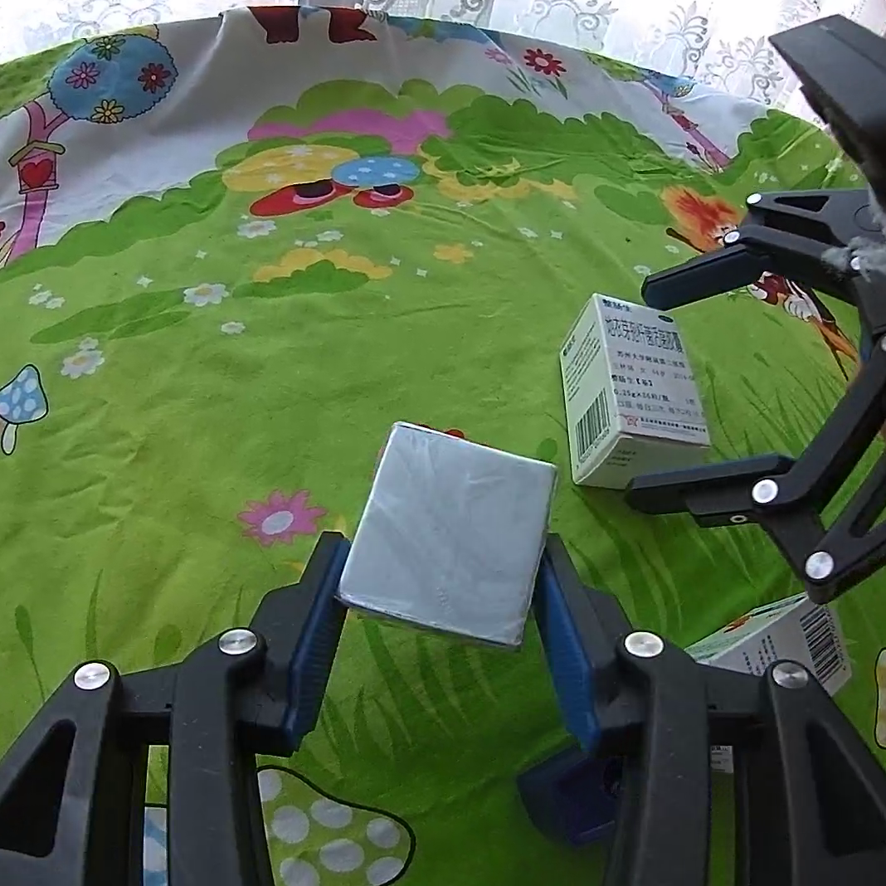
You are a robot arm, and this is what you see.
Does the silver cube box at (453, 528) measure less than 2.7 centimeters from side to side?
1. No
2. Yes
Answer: 1
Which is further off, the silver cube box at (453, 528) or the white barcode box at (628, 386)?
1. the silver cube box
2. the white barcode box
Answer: 2
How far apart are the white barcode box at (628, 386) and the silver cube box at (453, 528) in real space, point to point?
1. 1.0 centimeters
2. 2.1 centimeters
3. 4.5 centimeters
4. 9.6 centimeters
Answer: 4
